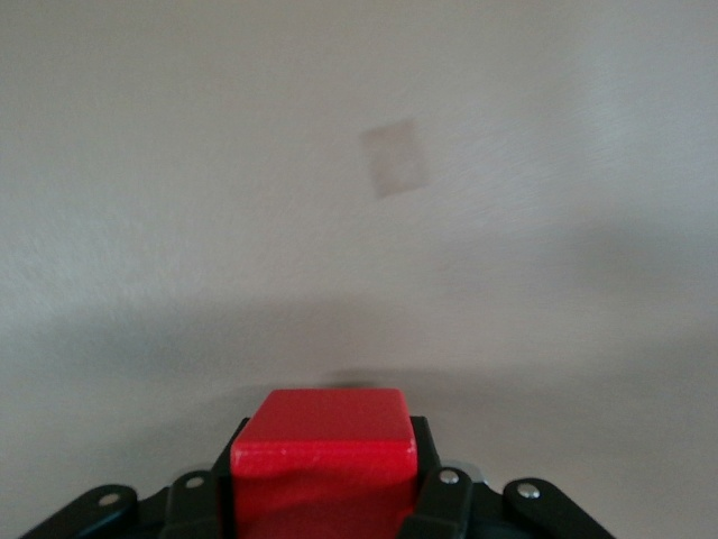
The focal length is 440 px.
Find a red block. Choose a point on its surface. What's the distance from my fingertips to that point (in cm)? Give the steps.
Where the fingertips would meet: at (335, 439), depth: about 16.4 cm
Red block: at (325, 457), depth: about 11.7 cm
Ahead = object depth - fingertip depth = 11.7 - 16.4 = -4.7 cm
Right of the fingertips: about 0.0 cm
Down from the fingertips: about -1.3 cm
Straight-line distance = sqrt(ahead^2 + right^2 + down^2) = sqrt((-4.7)^2 + 0.0^2 + (-1.3)^2) = 4.9 cm
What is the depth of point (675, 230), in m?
0.182
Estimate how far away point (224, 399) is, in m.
0.186
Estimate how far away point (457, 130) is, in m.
0.181
